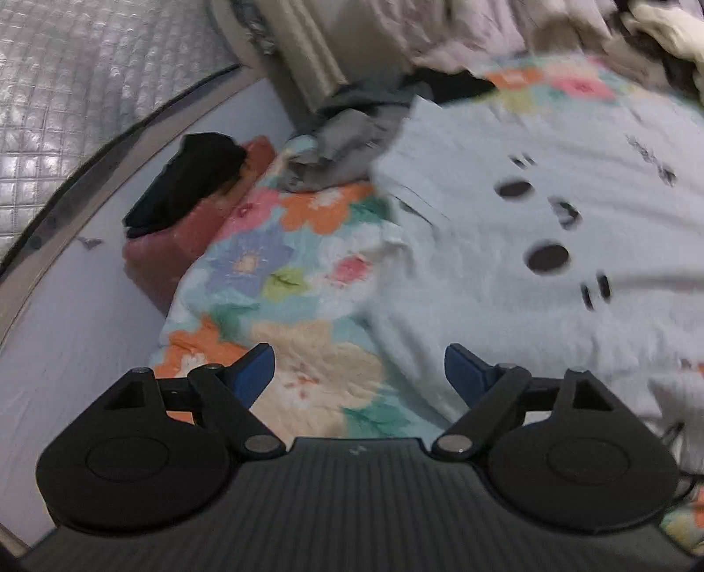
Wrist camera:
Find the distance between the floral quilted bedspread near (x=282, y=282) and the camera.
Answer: The range from the camera to the floral quilted bedspread near (x=282, y=282) is 0.461 m.
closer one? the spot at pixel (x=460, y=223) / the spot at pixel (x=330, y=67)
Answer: Of the two, the spot at pixel (x=460, y=223) and the spot at pixel (x=330, y=67), the one nearest the camera is the spot at pixel (x=460, y=223).
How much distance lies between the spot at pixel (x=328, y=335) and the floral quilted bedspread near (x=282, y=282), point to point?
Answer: The distance separating the spot at pixel (x=328, y=335) and the floral quilted bedspread near (x=282, y=282) is roughly 0.149 m.
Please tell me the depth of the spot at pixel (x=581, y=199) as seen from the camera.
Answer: The spot at pixel (x=581, y=199) is at a depth of 0.298 m.
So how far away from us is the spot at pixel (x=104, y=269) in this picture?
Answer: The spot at pixel (x=104, y=269) has a depth from the camera of 0.658 m.
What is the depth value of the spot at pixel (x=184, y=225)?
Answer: The camera is separated from the spot at pixel (x=184, y=225) by 0.599 m.
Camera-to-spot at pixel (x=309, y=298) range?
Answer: The spot at pixel (x=309, y=298) is at a depth of 0.415 m.
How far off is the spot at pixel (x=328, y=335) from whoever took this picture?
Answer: Judging by eye, the spot at pixel (x=328, y=335) is 0.346 m from the camera.
